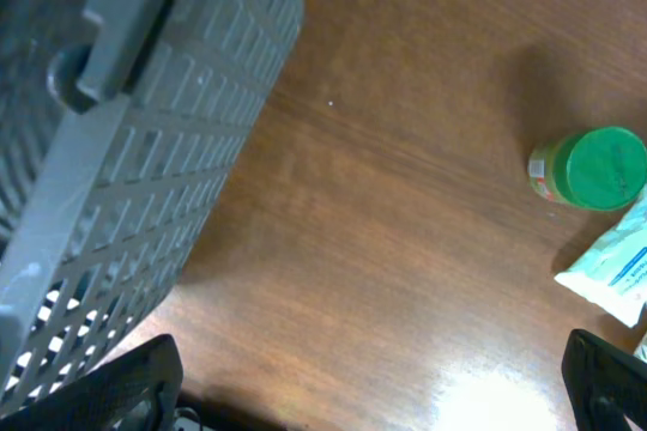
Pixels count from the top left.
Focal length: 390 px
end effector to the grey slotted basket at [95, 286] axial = 9.1 cm
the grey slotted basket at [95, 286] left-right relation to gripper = left
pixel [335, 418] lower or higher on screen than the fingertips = lower
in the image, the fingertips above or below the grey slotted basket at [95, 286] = below
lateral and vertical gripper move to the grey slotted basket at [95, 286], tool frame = 14.4 cm left / 4.8 cm down
